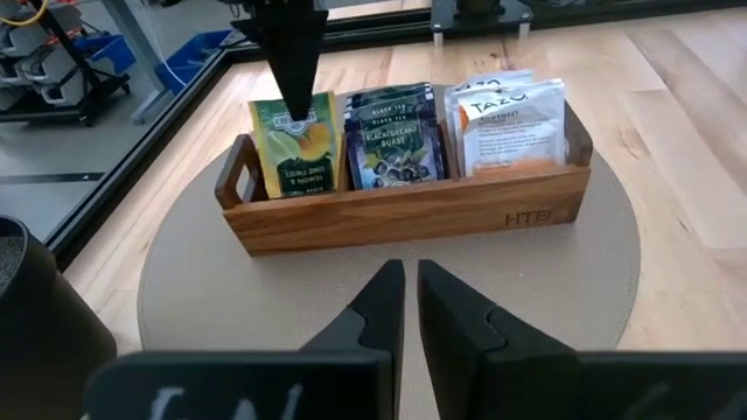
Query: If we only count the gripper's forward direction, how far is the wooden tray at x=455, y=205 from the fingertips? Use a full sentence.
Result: Measured along the approach axis, the fingertips are short of the wooden tray at x=455, y=205 by 14.1 cm.
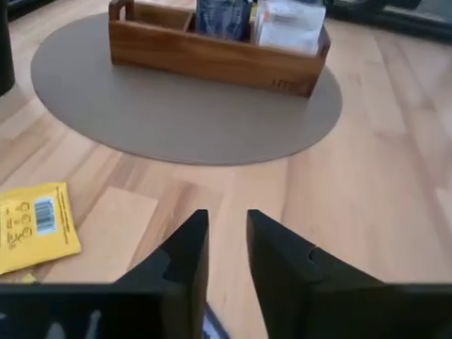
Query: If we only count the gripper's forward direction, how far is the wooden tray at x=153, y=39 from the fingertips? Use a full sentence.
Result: Measured along the approach axis, the fingertips are short of the wooden tray at x=153, y=39 by 26.7 cm.
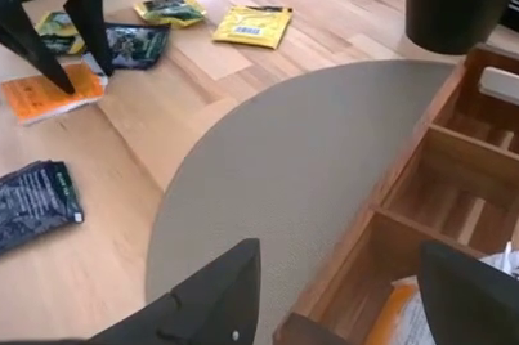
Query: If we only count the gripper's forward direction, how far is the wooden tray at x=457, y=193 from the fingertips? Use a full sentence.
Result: Measured along the approach axis, the fingertips are short of the wooden tray at x=457, y=193 by 15.8 cm.
